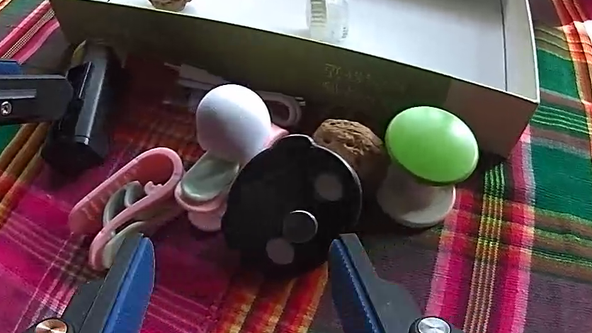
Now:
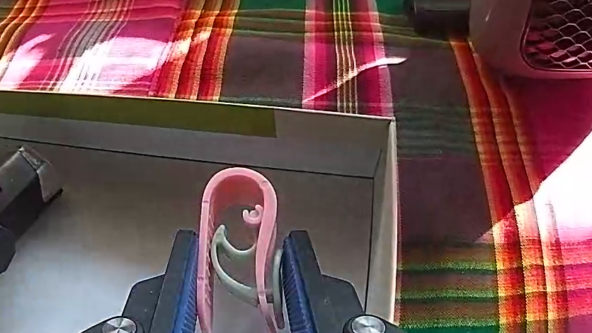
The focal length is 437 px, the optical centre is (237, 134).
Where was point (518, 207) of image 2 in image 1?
[576, 25]
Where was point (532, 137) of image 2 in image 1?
[583, 5]
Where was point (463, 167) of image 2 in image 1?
[545, 2]
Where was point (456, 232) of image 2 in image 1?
[544, 22]
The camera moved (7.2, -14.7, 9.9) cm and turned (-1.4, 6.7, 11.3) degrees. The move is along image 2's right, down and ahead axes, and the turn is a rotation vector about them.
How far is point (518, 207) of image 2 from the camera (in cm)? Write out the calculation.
Same point in image 1: (576, 25)
Lens distortion: too large to triangulate
Estimated depth ≈ 14.1 cm
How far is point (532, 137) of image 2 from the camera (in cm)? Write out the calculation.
Same point in image 1: (583, 5)
Lens distortion: too large to triangulate
Estimated depth ≈ 15.9 cm
